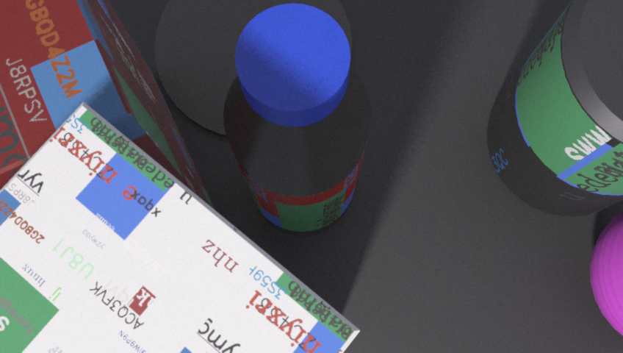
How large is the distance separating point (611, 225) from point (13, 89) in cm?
23.5

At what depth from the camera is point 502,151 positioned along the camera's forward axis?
306 millimetres

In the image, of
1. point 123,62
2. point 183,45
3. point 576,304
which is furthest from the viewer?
point 183,45

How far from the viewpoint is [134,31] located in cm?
34.5

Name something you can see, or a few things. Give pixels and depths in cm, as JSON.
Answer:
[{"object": "bottle", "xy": [297, 118], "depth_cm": 17.9}]

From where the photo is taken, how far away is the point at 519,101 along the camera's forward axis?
0.27 metres

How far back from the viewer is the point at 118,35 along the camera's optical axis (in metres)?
0.24

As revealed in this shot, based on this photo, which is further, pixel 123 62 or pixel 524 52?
pixel 524 52

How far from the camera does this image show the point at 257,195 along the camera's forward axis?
0.853 ft

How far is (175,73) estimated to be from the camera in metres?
0.34

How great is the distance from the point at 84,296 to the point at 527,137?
0.654ft

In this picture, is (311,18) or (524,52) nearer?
(311,18)

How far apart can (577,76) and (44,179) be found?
0.17 m

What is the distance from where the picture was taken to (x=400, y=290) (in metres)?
0.31

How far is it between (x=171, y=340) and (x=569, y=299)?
0.785ft

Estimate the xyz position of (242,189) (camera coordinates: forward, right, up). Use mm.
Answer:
(325, -33, -6)

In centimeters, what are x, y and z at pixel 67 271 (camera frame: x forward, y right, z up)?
(12.6, -4.5, -1.8)

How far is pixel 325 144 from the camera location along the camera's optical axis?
0.660 feet
